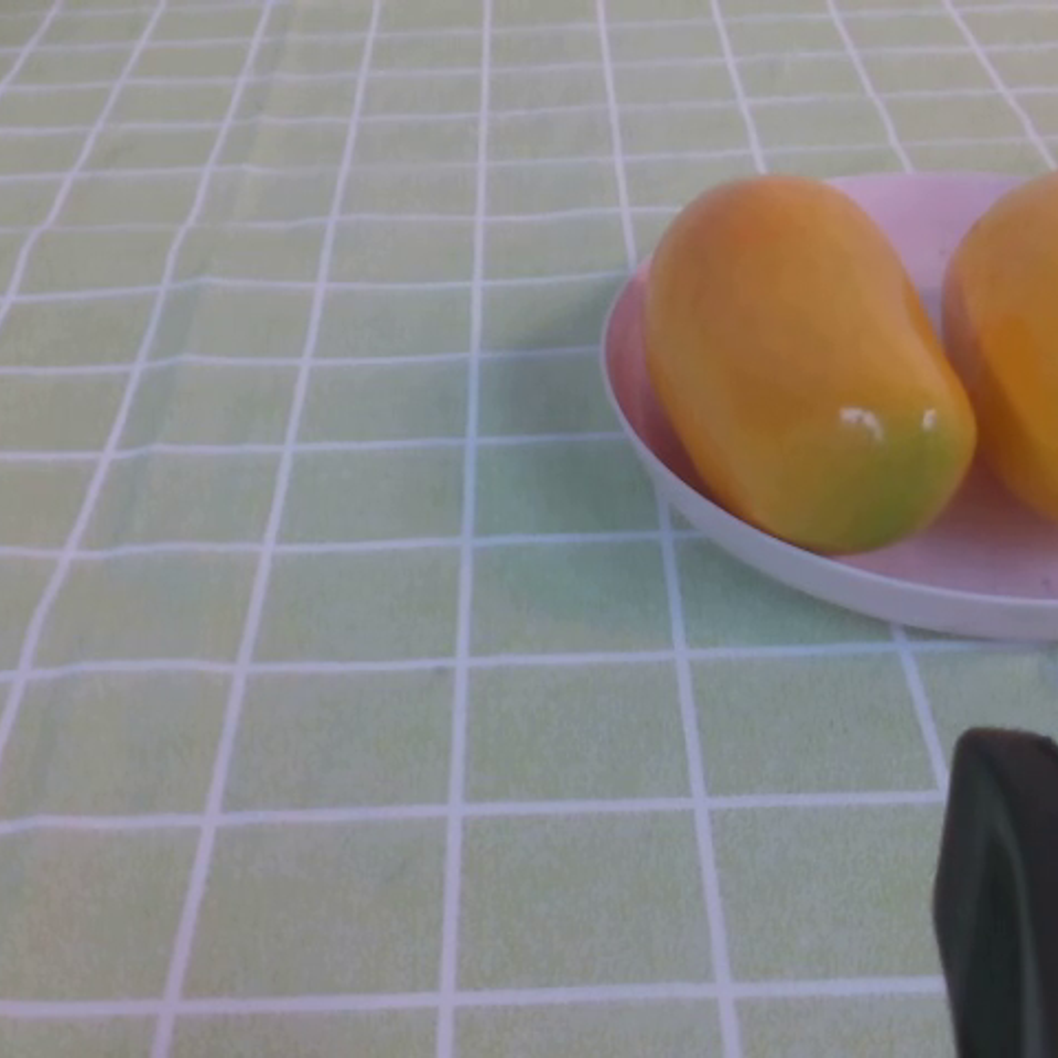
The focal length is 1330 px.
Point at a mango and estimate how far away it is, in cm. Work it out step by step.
Position in the image: (810, 395)
Endpoints: (675, 429), (921, 306)
Size in pixels = √((921 − 675)² + (429 − 306)²) = 275 px
True size ≈ 6.0 cm
Depth = focal length × true size / size in pixels = 1330 × 6.0 / 275 = 29.0 cm
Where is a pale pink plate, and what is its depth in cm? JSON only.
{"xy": [992, 571], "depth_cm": 30.2}
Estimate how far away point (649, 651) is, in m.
0.291
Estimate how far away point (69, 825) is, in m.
0.265
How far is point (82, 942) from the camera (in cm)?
24.5
